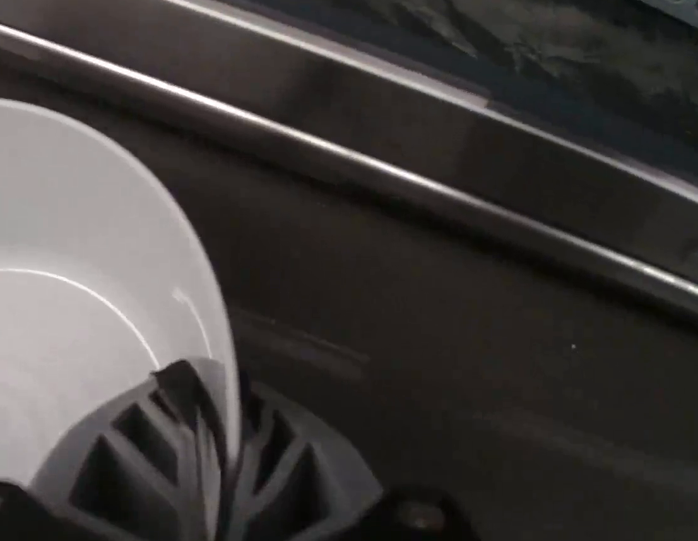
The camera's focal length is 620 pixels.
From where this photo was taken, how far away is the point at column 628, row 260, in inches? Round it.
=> The point at column 628, row 260 sits about 5 in away.
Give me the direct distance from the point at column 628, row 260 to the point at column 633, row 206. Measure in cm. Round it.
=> I'd say 2 cm.
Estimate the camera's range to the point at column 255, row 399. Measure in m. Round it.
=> Roughly 0.10 m.
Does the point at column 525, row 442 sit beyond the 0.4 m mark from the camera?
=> no
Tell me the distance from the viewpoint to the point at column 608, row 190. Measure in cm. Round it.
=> Roughly 12 cm from the viewpoint.
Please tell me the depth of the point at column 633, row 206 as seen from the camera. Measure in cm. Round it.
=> Roughly 12 cm from the viewpoint.
